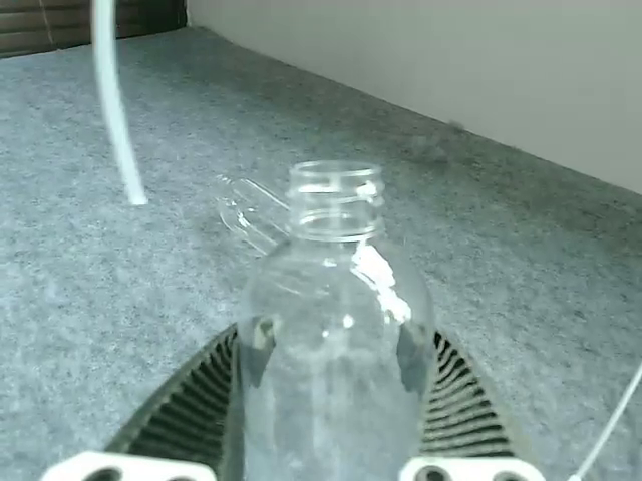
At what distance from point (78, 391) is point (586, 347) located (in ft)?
0.873

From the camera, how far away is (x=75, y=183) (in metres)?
0.345

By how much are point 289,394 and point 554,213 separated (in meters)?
0.327

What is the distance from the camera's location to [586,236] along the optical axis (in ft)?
1.112

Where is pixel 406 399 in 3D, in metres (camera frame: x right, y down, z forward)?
(0.016, 0.034, 0.097)

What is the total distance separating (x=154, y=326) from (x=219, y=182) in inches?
5.81

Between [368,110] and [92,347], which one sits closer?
[92,347]

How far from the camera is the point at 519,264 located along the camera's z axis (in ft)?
1.013

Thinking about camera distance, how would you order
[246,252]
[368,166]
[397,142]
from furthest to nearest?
[397,142], [368,166], [246,252]

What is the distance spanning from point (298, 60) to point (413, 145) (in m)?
0.242

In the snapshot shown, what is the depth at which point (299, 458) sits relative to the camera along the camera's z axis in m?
0.098

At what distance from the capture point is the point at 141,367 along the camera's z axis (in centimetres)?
22.5

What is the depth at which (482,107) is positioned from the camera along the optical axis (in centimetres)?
45.4

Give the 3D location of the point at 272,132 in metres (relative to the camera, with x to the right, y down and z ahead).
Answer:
(-0.058, -0.104, 0.435)

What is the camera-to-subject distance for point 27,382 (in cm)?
21.5

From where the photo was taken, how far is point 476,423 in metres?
0.086

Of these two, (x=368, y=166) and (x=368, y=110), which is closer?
(x=368, y=166)
